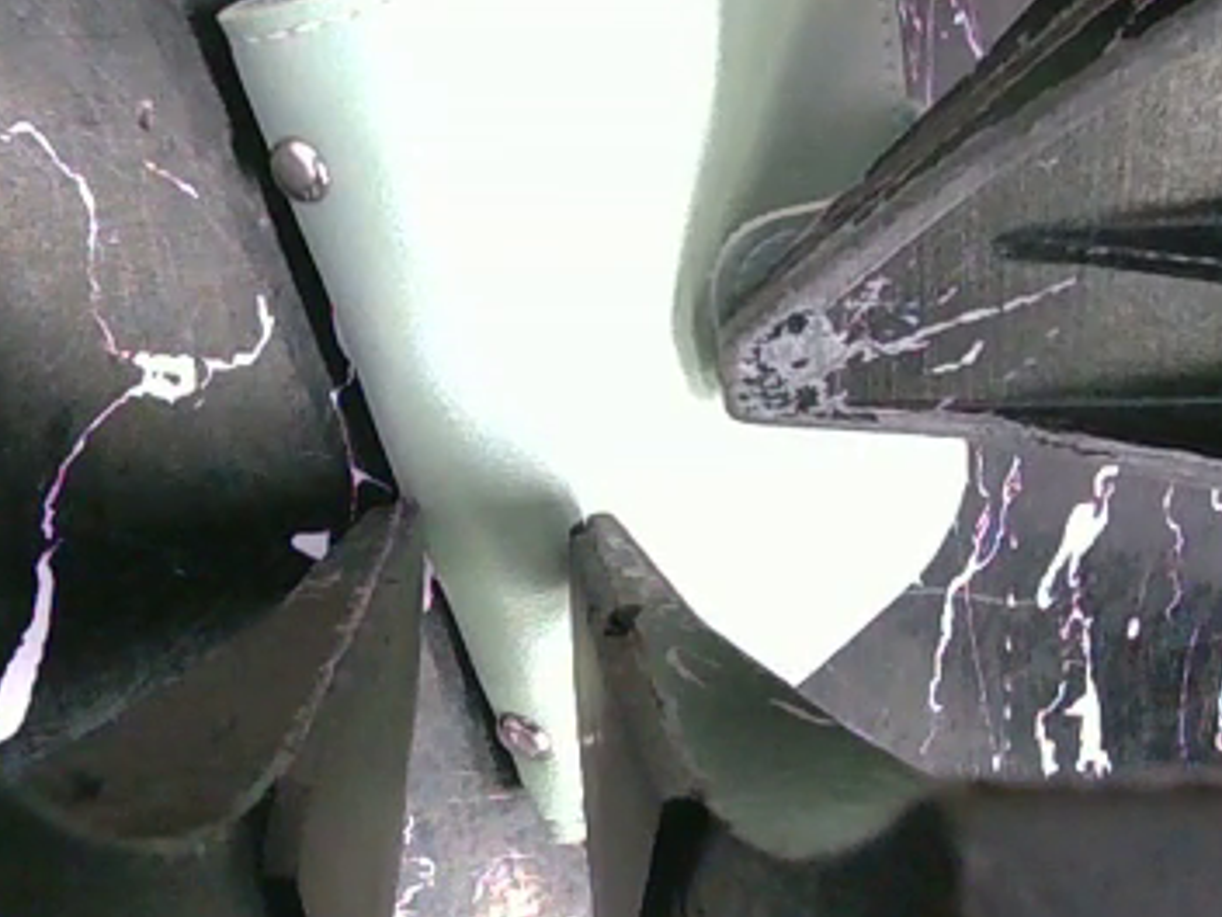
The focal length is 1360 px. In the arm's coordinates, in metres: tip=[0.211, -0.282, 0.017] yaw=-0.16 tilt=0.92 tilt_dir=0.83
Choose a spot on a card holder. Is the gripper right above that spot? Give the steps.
Card holder: pixel (591, 185)
Spot straight below the gripper: (490, 546)
Gap right in the image ≈ 0.007 m
Gap up in the image ≈ 0.040 m
Image right, in the arm's axes = (cos(yaw), sin(yaw)) = (cos(-0.16), sin(-0.16)) = (0.987, -0.159)
Image up, in the arm's axes = (-sin(yaw), cos(yaw)) = (0.159, 0.987)
Move = gap right × image right + gap up × image up = 0.007 × (0.987, -0.159) + 0.040 × (0.159, 0.987) = (0.013, 0.038) m
Goal = tip + move = (0.211, -0.282) + (0.013, 0.038) = (0.224, -0.244) m
Distance to move = √(0.013² + 0.038²) = 0.040 m
Lined up (within 0.02 m)? 0.040 ≥ 0.02, so no
